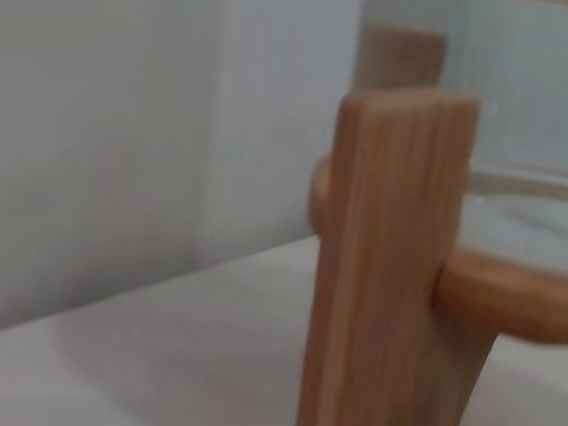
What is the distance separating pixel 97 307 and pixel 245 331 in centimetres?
6.3

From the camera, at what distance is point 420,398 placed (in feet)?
0.84

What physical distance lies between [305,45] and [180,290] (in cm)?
14.7

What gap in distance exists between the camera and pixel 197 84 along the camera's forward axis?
1.507 feet

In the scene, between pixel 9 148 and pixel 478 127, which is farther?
pixel 9 148

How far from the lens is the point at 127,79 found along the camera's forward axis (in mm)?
424

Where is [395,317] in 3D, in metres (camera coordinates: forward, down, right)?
(0.240, 0.024, 0.026)

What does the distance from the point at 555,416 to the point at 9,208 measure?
0.741 feet

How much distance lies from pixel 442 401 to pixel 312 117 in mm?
297

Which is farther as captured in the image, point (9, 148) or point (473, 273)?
point (9, 148)

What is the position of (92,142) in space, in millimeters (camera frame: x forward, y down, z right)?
(420, -30, -80)

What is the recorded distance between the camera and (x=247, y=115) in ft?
1.63

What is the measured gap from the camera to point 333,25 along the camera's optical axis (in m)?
0.53

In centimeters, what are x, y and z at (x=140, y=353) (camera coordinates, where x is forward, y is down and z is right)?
(39.2, 5.5, -5.6)

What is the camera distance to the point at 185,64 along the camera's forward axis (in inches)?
17.67

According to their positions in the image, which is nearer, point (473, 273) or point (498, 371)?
point (473, 273)

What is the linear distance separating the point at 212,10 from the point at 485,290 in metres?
0.25

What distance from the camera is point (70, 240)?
42.7 centimetres

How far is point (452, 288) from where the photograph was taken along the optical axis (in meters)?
0.24

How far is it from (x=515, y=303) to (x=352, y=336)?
37 millimetres

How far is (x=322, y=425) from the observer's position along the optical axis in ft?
0.79
